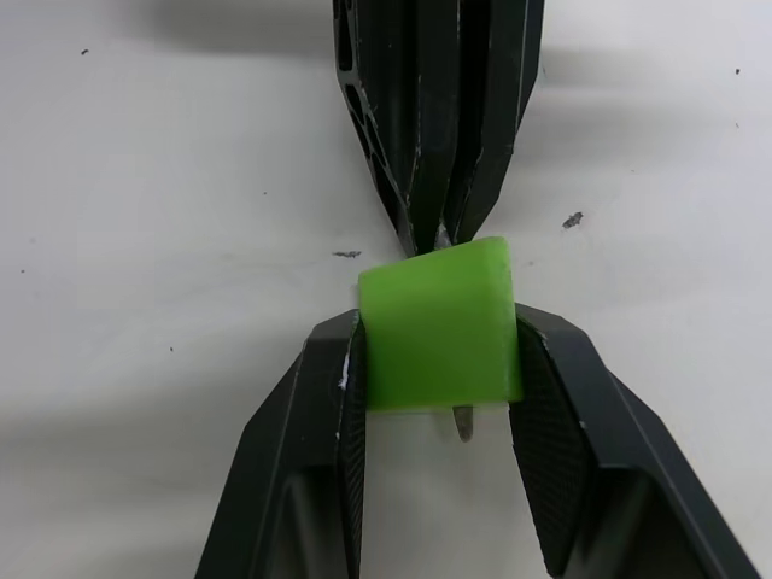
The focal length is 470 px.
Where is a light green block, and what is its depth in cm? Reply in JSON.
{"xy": [439, 321], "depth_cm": 8.3}
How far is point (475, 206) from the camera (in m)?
0.090
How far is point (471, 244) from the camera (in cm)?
8.4
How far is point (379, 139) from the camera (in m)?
0.082
